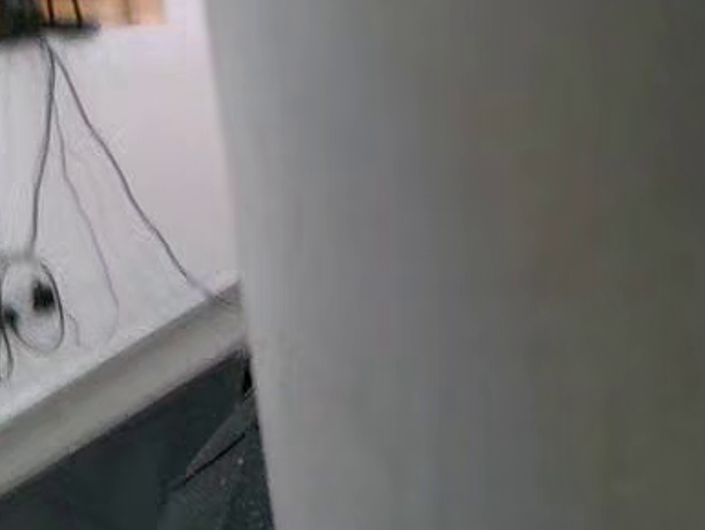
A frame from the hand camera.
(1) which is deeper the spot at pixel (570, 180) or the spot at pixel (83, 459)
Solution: The spot at pixel (83, 459)
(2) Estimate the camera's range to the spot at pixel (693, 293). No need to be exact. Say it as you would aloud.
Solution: Four centimetres
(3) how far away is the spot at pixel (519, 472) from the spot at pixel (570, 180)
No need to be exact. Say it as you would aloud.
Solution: Two centimetres
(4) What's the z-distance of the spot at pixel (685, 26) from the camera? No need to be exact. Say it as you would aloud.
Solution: Four centimetres
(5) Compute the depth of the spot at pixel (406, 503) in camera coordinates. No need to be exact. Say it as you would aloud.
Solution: Five centimetres
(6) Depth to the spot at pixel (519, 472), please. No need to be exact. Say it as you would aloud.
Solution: Five centimetres
